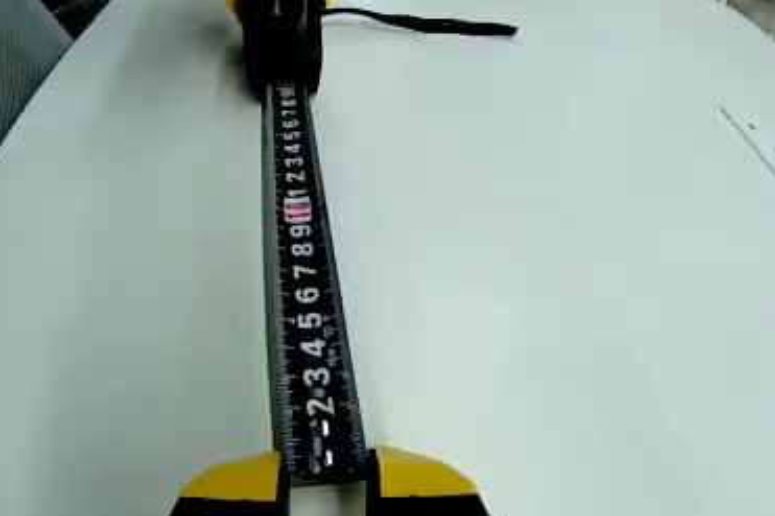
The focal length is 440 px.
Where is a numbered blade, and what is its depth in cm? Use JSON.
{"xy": [318, 418], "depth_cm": 12.3}
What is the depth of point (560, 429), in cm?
12.5
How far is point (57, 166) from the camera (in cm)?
22.0
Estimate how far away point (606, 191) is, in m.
0.193
